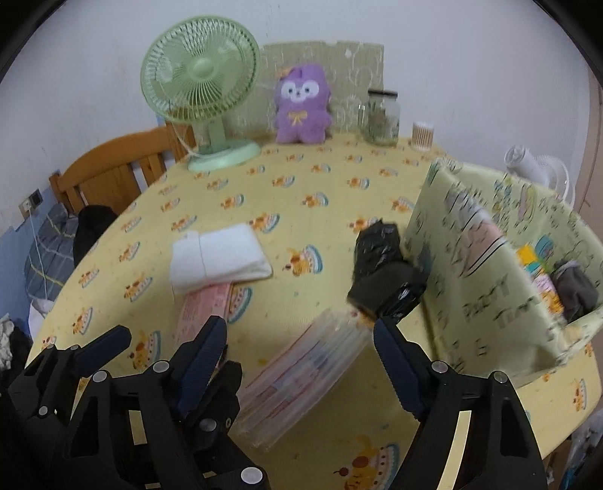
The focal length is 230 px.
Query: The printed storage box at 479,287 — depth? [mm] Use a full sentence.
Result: The camera's distance to the printed storage box at 479,287 comes out to 91 millimetres.
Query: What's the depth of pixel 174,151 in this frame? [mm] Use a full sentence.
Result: Looking through the camera, pixel 174,151 is about 594 millimetres away.
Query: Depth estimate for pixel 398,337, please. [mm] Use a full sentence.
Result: The distance between the lens and pixel 398,337 is 87 millimetres.
